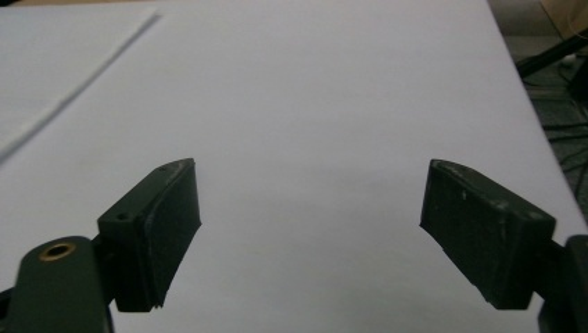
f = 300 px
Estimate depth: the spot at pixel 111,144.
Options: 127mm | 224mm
224mm

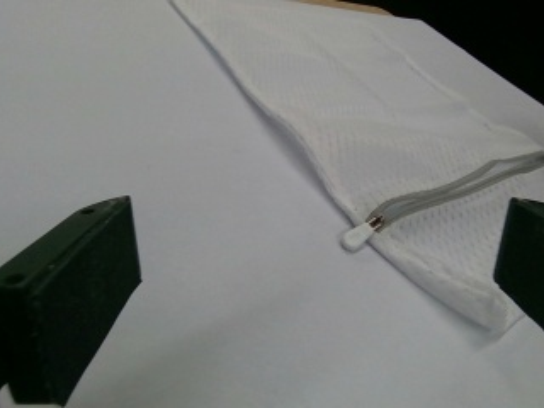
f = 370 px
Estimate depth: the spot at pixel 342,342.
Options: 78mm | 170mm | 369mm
170mm

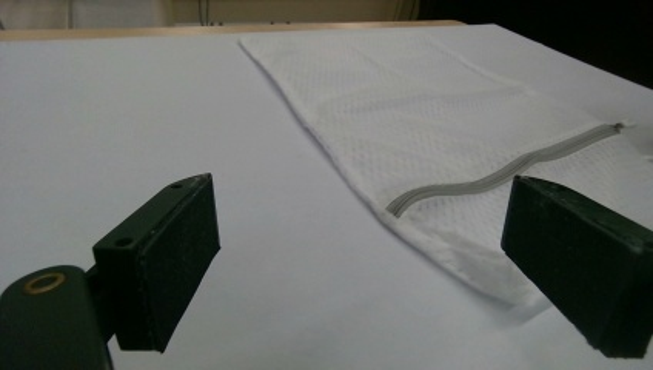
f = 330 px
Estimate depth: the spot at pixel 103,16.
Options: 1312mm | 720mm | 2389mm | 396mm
1312mm

